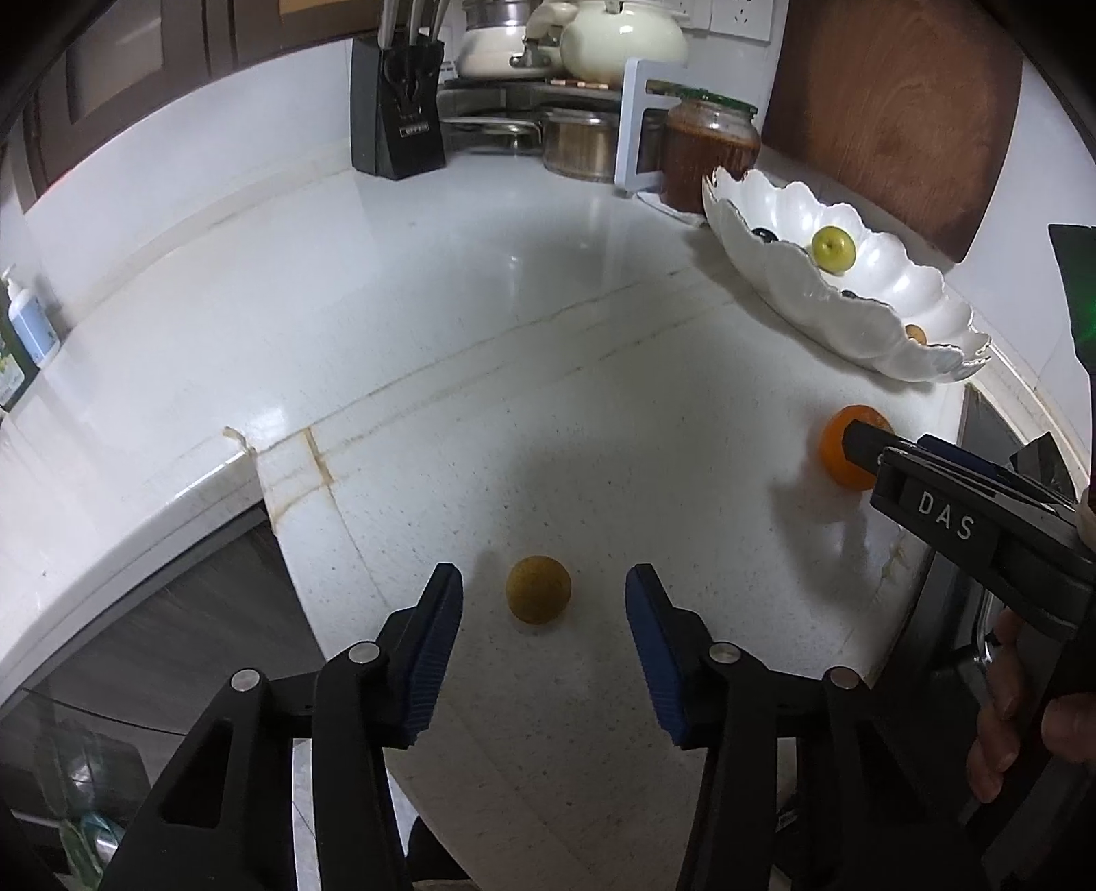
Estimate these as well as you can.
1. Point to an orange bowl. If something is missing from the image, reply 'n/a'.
n/a
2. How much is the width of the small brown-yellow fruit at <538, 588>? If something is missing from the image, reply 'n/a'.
2.2 centimeters
